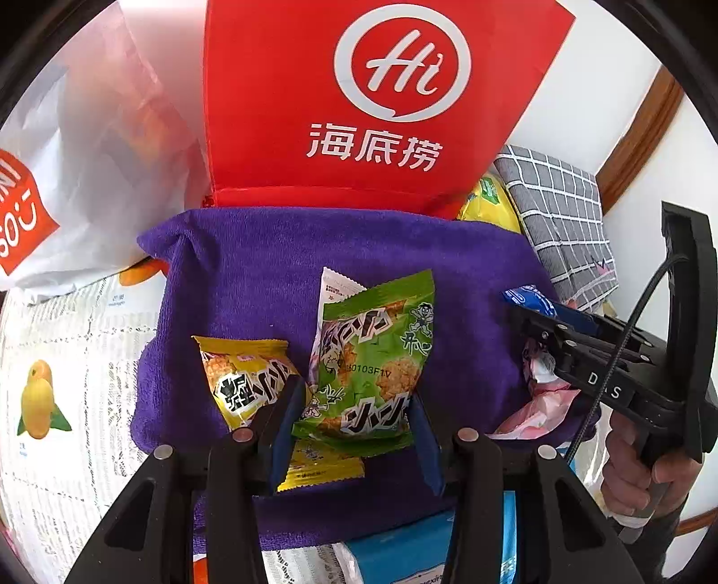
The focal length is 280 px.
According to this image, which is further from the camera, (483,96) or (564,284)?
(564,284)

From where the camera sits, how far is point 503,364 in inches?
8.03

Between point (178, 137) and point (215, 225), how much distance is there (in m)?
0.078

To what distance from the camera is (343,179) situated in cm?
18.4

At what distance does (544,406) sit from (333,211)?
0.689 ft

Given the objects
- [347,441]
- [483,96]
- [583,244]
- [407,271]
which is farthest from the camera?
[583,244]

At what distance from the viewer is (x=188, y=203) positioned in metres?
0.176

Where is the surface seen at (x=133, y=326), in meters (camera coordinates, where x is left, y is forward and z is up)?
(0.155, 0.148, -0.010)

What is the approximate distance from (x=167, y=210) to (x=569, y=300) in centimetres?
37.8

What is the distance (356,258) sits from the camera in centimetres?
21.7

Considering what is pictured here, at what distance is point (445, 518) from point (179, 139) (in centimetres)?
28.5

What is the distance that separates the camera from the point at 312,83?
112 mm

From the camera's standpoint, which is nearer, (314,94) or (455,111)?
(314,94)

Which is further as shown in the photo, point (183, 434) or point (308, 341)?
point (308, 341)

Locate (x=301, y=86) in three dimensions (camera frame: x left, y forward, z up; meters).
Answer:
(0.029, 0.112, 0.125)

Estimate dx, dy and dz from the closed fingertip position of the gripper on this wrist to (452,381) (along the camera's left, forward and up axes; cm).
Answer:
(-7.1, 5.7, -1.5)

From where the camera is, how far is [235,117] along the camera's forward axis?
4.69 inches

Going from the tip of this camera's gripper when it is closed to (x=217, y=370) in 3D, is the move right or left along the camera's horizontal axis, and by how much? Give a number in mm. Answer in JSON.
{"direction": "left", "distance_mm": 56}

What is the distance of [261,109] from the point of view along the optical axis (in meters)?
0.120

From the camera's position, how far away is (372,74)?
112mm

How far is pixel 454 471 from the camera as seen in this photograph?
0.063m

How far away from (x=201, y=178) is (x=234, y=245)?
0.079 m

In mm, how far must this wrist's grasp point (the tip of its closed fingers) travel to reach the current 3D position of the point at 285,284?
95

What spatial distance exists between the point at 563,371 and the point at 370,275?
153mm

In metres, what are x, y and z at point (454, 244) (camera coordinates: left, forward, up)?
(-0.093, 0.240, 0.063)

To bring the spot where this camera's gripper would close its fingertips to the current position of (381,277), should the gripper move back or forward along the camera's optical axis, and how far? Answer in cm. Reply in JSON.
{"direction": "forward", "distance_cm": 8.5}

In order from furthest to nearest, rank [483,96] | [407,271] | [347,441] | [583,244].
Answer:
[583,244]
[407,271]
[483,96]
[347,441]
